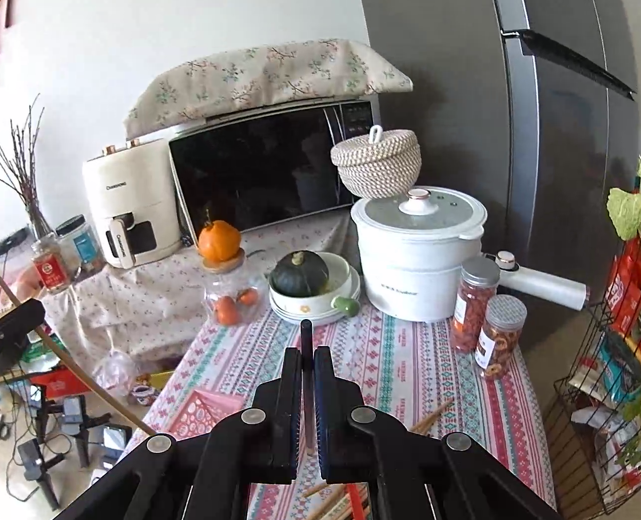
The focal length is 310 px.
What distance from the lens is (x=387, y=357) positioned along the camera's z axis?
0.46m

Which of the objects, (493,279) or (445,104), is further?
(445,104)

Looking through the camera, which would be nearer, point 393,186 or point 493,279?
point 493,279

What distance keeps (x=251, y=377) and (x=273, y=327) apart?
0.12 meters

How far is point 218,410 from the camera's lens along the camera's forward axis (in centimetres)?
33.5

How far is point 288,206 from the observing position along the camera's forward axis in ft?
2.24

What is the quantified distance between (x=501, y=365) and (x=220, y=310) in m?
0.50

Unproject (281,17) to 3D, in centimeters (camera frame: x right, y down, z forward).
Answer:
(-10.8, -75.0, 71.9)

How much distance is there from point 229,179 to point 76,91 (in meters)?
0.66

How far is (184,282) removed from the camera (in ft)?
2.31

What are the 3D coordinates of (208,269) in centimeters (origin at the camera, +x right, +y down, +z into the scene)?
(-20.4, 1.6, 53.4)

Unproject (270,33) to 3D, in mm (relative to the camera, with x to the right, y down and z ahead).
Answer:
(-141, -691, 736)

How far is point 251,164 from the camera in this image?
0.61 m

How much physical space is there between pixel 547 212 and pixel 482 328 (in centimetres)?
33.6

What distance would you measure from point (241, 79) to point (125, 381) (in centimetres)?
74.9

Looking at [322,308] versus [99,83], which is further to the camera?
[99,83]

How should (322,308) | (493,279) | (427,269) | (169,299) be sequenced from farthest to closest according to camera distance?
(169,299) → (322,308) → (427,269) → (493,279)

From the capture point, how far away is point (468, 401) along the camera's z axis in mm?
359

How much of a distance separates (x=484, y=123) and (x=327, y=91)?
1.094ft

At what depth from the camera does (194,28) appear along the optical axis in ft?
2.16

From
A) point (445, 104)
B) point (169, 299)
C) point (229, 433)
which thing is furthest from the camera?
point (169, 299)

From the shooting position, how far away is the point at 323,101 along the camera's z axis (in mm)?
594

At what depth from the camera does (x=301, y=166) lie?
0.65m
